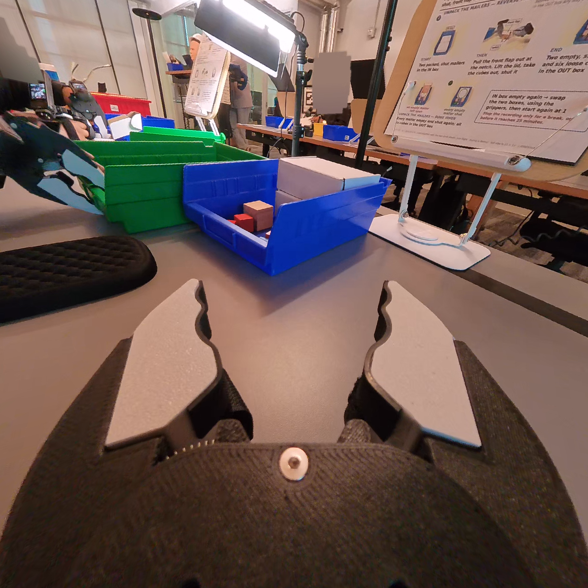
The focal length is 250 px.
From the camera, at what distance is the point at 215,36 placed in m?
0.67

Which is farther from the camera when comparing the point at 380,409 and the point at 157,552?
the point at 380,409

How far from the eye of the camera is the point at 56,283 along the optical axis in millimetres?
255

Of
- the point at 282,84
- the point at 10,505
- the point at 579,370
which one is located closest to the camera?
the point at 10,505

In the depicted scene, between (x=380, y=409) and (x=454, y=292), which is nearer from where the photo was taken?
(x=380, y=409)

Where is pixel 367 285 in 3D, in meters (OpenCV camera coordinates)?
(0.104, -0.012, 0.348)

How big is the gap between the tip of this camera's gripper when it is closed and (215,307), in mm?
164

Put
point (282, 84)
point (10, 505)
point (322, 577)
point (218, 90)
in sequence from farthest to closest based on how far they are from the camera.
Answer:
1. point (282, 84)
2. point (218, 90)
3. point (10, 505)
4. point (322, 577)

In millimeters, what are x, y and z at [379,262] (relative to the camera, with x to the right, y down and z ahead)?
(141, -52, 408)

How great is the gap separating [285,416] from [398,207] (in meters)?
2.48

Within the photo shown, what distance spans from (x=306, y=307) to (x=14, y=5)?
7342 mm

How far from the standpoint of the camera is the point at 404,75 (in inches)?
17.33

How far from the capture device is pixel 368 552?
39mm

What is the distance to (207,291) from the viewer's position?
0.990 ft

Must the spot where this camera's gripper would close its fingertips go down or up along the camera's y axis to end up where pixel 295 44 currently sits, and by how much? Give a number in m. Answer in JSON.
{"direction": "up", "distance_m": 0.741}

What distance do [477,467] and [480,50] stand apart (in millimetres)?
547

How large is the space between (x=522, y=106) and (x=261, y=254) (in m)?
0.40

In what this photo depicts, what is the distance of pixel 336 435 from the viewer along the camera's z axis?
0.18 metres

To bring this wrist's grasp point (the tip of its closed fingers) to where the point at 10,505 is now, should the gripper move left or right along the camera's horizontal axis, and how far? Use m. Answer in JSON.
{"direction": "left", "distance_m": 0.155}

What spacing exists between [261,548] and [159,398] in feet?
0.14

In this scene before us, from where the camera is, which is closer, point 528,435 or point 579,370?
point 528,435

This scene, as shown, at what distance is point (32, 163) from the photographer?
0.35 meters

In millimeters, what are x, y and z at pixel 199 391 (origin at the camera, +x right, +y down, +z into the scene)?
(-26, 27, 68)

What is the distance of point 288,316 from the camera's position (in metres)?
0.28

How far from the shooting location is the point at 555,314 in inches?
13.20

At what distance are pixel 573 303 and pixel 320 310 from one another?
38.7 cm

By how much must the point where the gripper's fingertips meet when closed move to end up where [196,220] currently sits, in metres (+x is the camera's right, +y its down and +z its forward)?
(-0.153, -0.108, 0.243)
